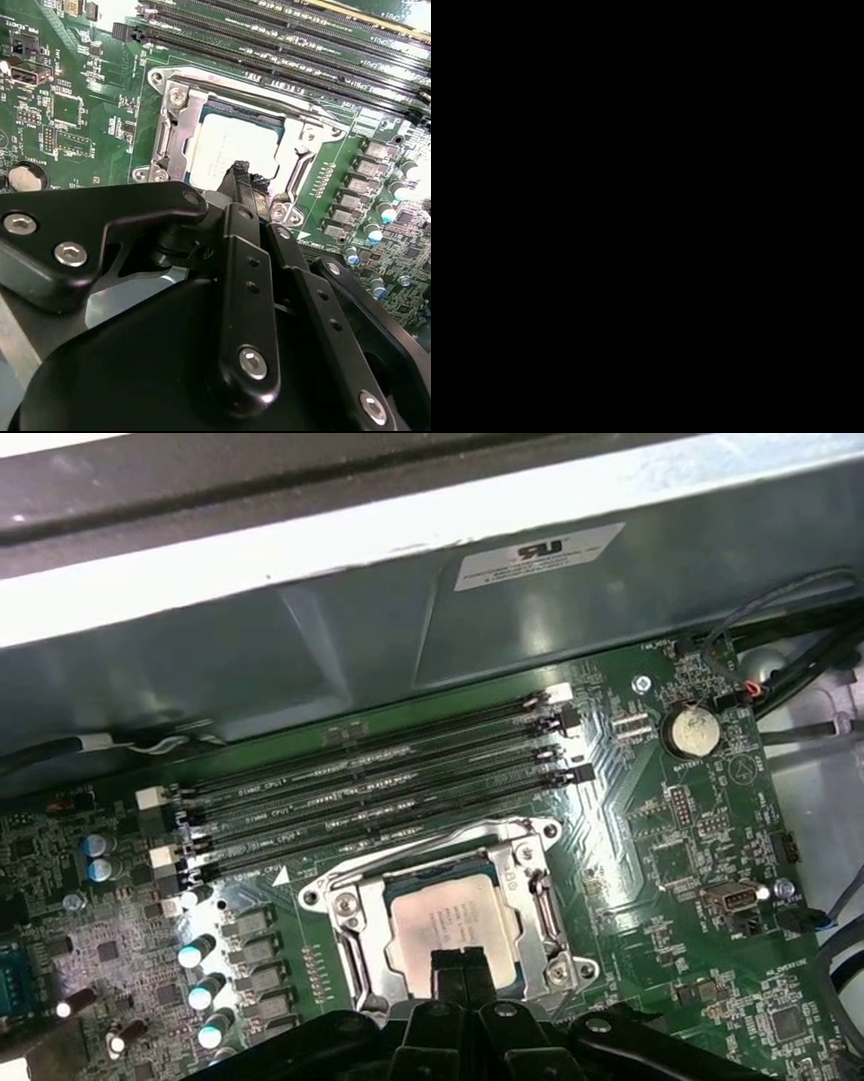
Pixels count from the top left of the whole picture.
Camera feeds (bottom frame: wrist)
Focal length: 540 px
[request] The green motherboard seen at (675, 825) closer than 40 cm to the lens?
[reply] yes
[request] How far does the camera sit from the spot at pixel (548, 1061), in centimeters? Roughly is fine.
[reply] 9
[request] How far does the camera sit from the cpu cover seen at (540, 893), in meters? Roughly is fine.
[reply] 0.20
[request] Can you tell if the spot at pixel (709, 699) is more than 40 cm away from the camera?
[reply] no
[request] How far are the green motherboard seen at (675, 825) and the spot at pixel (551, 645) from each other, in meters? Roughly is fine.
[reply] 0.09
